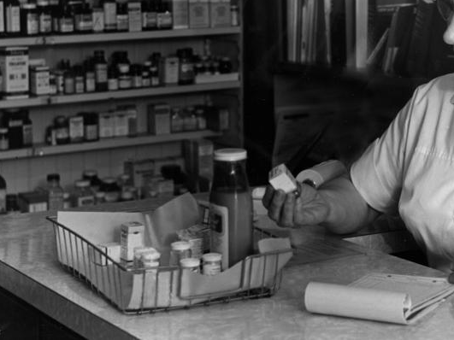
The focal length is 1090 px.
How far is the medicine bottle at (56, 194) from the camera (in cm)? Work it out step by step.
Edge pixels: (54, 173), (56, 211)
Physical size ≈ 15.5 cm
Apparent size = √((56 − 54)² + (211 − 173)²) = 38 px
Depth = focal length × physical size / apparent size = 1090 × 15.5 / 38 = 444.6 cm
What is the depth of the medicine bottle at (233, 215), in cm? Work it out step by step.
Edge pixels: (223, 148), (238, 262)
Physical size ≈ 17.6 cm
Apparent size = √((238 − 223)² + (262 − 148)²) = 115 px
Depth = focal length × physical size / apparent size = 1090 × 17.6 / 115 = 166.8 cm
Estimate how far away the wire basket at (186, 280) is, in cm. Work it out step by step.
Edge pixels: (55, 253), (280, 280)
Physical size ≈ 33.3 cm
Apparent size = √((280 − 55)² + (280 − 253)²) = 227 px
Depth = focal length × physical size / apparent size = 1090 × 33.3 / 227 = 159.9 cm
